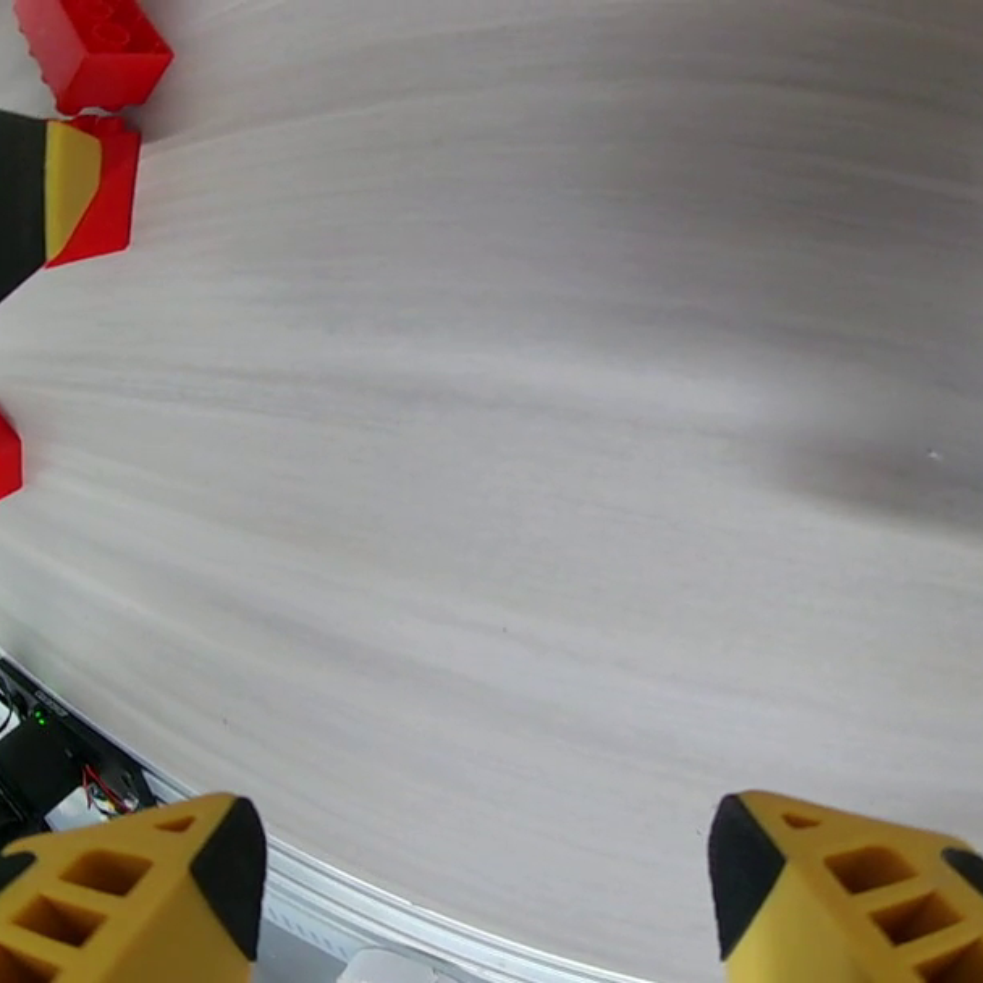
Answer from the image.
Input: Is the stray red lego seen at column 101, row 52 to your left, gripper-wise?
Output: yes
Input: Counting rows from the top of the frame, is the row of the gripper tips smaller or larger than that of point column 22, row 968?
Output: smaller
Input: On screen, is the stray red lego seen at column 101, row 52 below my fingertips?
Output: no
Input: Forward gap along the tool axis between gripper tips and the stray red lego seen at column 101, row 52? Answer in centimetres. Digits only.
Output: 10.2
